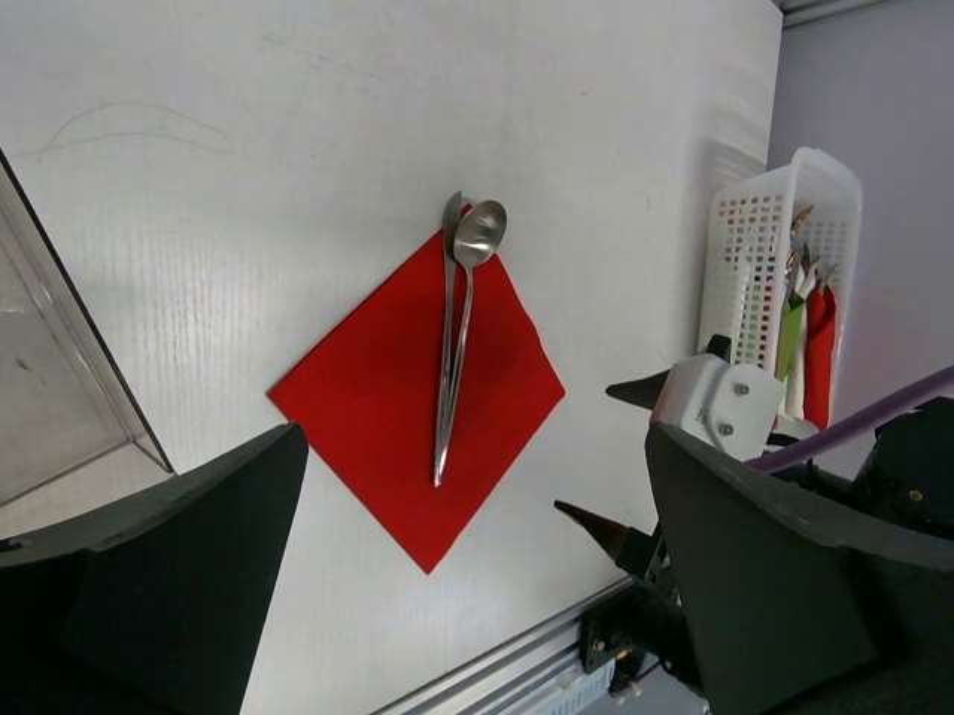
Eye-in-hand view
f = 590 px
Is the end effector's horizontal position to the left of the red paper napkin seen at 362,393?
A. Yes B. No
Answer: B. No
Is a 120 mm forward movement of the gripper going to overshoot the red paper napkin seen at 362,393 with the fingertips?
A. Yes B. No
Answer: B. No
Would the gripper's fingertips need to travel more than 460 mm in a straight line to reach the utensil seen at 482,230?
A. No B. Yes
Answer: A. No
vertically in the picture, does the utensil seen at 482,230 go down or up to reach the red paper napkin seen at 362,393?
A. up B. down
Answer: B. down
